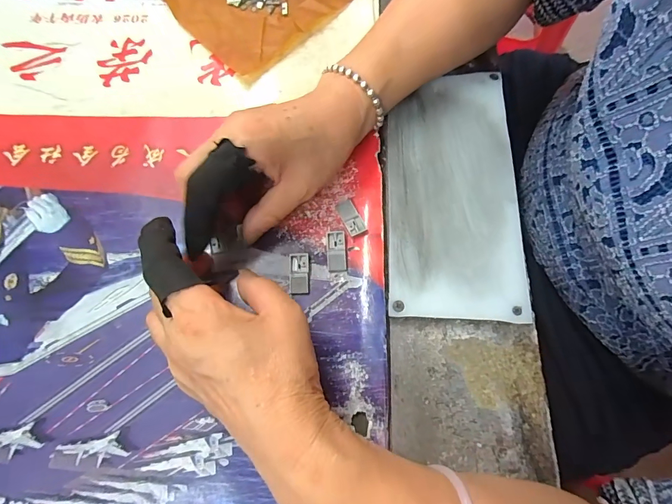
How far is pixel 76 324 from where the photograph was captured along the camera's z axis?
0.835ft

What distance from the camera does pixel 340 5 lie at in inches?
13.18

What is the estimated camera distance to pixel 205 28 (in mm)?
332

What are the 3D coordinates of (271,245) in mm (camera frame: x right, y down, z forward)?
(-47, -5, 270)

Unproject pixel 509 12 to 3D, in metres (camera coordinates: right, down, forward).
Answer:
(0.130, -0.180, 0.278)

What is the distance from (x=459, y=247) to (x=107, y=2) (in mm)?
391

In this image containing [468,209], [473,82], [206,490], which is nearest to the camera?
[206,490]

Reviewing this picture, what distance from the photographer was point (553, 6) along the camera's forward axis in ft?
0.94

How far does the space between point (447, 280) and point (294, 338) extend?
0.382 ft

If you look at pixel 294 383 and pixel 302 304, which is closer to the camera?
pixel 294 383

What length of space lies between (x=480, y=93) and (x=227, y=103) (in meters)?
0.21

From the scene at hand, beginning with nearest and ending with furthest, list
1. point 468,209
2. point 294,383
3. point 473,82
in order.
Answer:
point 294,383
point 468,209
point 473,82

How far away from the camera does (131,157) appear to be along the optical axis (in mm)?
296

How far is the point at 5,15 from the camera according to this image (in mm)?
342

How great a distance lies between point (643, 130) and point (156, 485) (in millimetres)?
356

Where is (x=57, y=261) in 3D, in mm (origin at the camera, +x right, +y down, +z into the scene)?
(-202, 7, 267)

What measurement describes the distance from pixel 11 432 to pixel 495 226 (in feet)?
1.15

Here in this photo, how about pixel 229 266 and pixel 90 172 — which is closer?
pixel 229 266

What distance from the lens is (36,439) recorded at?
9.22 inches

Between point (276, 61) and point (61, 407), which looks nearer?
point (61, 407)

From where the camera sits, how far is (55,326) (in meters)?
0.25

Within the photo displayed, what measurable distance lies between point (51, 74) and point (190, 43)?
0.402ft

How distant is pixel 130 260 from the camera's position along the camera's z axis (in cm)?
26.8
